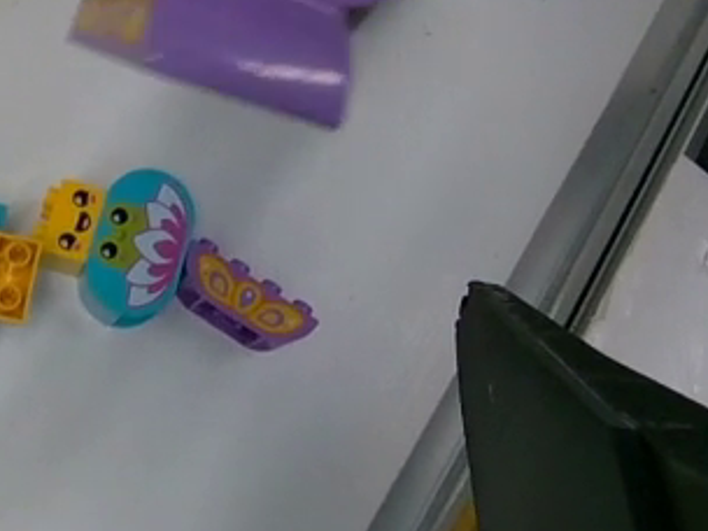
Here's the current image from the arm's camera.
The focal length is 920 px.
[INFO] the spot at <61, 75> to the spot at <248, 10> depth separation: 268 millimeters
[INFO] straight-line distance the spot at <248, 117> to the spot at <301, 303>: 99 millimeters
[INFO] larger camera distance the spot at <255, 317> or the spot at <348, 161>: The spot at <348, 161>
[INFO] the spot at <129, 464> depth estimate: 375 millimeters
[INFO] the spot at <248, 117> observed depth: 428 millimeters
[INFO] the spot at <301, 303> range from camera: 388 millimeters
[INFO] the spot at <255, 317> ↔ the spot at <61, 75> distance: 143 millimeters
